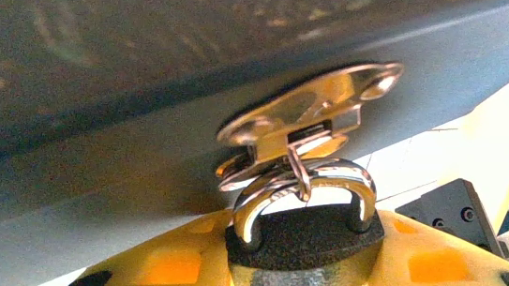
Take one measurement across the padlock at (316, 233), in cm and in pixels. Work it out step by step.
Physical size ≈ 3.2 cm
Opposite edges: (228, 249), (379, 223)
Size in pixels = √((379 - 228)² + (249 - 223)²) = 153 px
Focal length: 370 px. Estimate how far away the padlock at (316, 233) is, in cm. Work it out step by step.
Distance from the camera = focal length · physical size / size in pixels = 370 · 3.2 / 153 = 7.7 cm
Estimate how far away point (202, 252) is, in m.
0.072
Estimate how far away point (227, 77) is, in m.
0.045
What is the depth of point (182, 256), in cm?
7.2
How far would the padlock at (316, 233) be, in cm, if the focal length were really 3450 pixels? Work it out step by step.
Distance from the camera = focal length · physical size / size in pixels = 3450 · 3.2 / 153 = 72.2 cm
